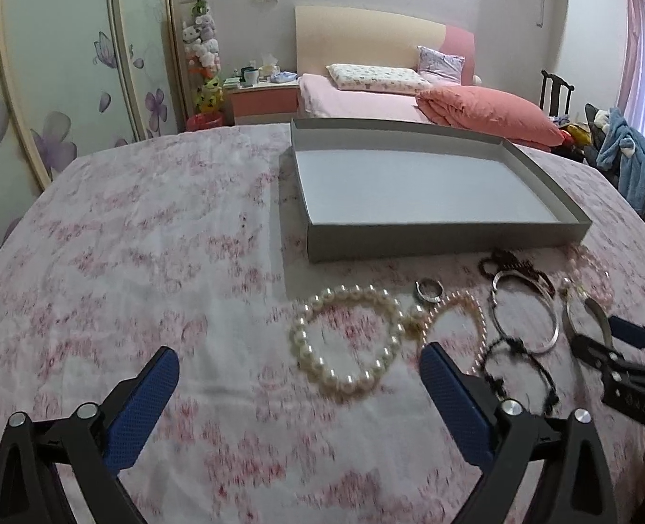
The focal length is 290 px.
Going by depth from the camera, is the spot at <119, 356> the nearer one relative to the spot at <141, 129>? Yes.
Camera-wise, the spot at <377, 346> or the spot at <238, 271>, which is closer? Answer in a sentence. Comparing how far the spot at <377, 346> and the spot at <238, 271> are from the camera, the nearer is the spot at <377, 346>.
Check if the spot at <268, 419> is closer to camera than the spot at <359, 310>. Yes.
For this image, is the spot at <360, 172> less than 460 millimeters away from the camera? Yes.
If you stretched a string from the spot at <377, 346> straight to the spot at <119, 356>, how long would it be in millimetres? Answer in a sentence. A string stretched from the spot at <377, 346> to the spot at <119, 356> would measure 162 millimeters.
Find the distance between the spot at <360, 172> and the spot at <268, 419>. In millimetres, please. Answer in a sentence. The spot at <360, 172> and the spot at <268, 419> sit about 252 millimeters from each other.
